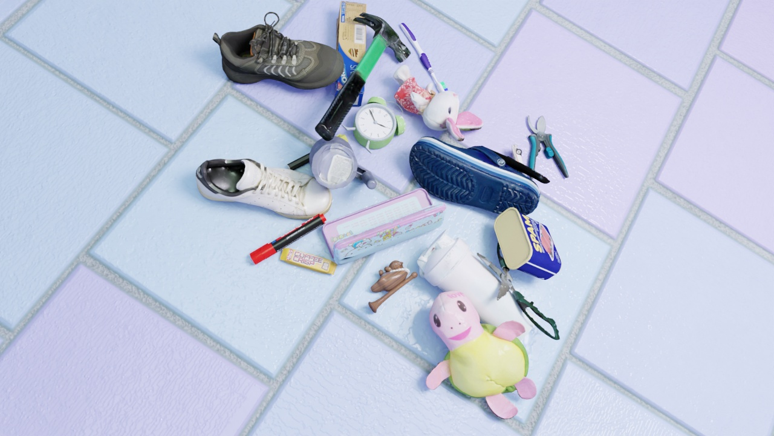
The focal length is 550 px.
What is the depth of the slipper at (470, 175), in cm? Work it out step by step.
Opposite edges: (411, 148), (548, 182)
Actual span across the view ≈ 26.4 cm
Span in the image = √((548 − 411)² + (182 − 148)²) = 141 px
Depth = focal length × actual span / span in the image = 550 × 26.4 / 141 = 103.0 cm
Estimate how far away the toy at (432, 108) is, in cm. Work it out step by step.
Opposite edges: (393, 75), (482, 125)
Actual span across the view ≈ 19.7 cm
Span in the image = √((482 − 393)² + (125 − 75)²) = 102 px
Depth = focal length × actual span / span in the image = 550 × 19.7 / 102 = 106.2 cm
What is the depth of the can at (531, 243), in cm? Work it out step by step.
Opposite edges: (512, 206), (512, 270)
Actual span across the view ≈ 11.3 cm
Span in the image = 270 − 206 = 64 px
Depth = focal length × actual span / span in the image = 550 × 11.3 / 64 = 97.1 cm
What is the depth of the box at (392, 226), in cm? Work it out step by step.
Opposite edges: (327, 246), (443, 203)
Actual span across the view ≈ 21.8 cm
Span in the image = √((443 − 327)² + (246 − 203)²) = 124 px
Depth = focal length × actual span / span in the image = 550 × 21.8 / 124 = 96.7 cm
